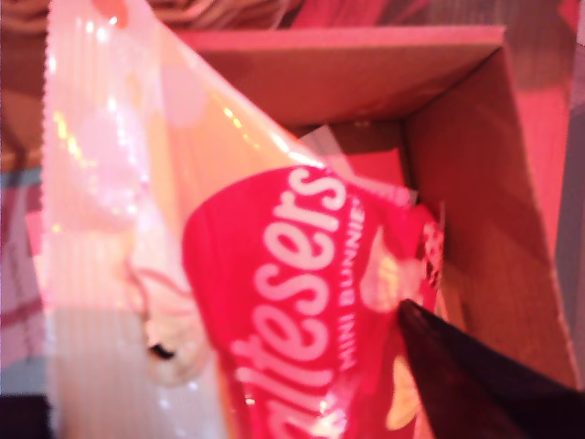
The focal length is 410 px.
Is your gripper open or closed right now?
Can't tell from this view
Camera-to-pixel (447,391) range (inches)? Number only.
3.9
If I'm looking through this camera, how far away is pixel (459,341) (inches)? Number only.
4.0
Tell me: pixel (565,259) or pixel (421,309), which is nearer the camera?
pixel (421,309)
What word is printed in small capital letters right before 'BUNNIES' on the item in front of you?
Mini
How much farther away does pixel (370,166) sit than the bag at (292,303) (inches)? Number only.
3.8
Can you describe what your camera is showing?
A shiny red and pale Maltesers packet is in front of an open cardboard box, with a dark gripper finger at the lower right.
